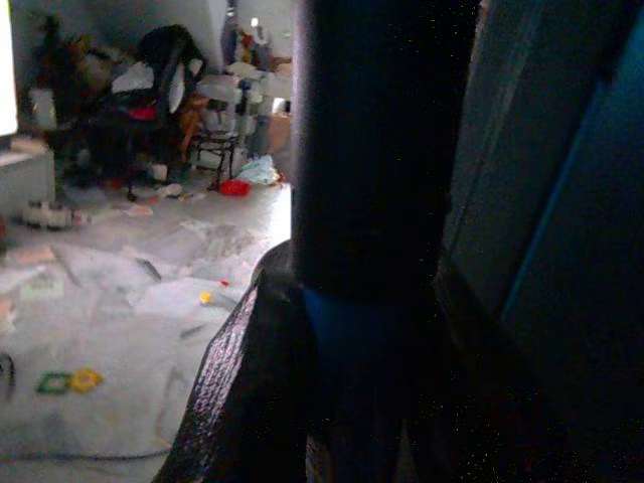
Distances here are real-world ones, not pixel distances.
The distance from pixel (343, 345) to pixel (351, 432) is 2 cm.
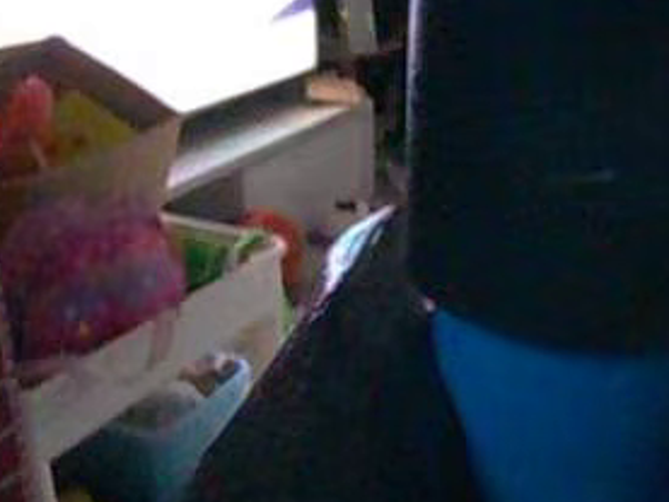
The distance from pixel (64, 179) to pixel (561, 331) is 118 cm.
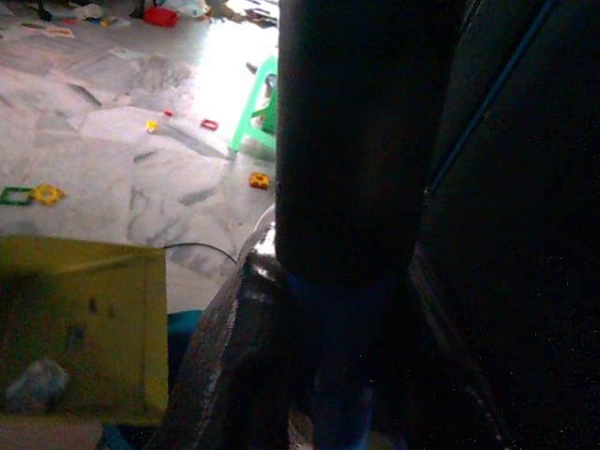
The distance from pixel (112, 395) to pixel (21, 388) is 11 cm.
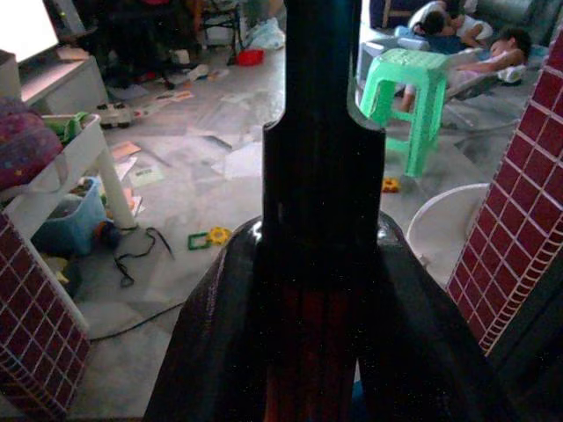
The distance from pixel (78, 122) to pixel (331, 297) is 107 cm.
